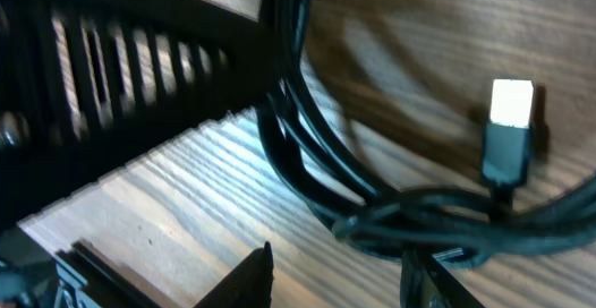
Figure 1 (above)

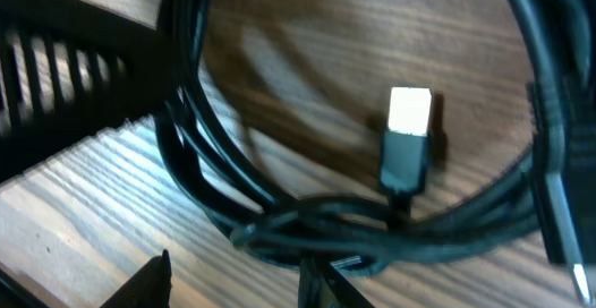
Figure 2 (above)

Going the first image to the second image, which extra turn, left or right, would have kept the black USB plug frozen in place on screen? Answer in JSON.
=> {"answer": "left"}
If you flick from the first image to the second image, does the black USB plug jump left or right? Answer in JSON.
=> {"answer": "left"}
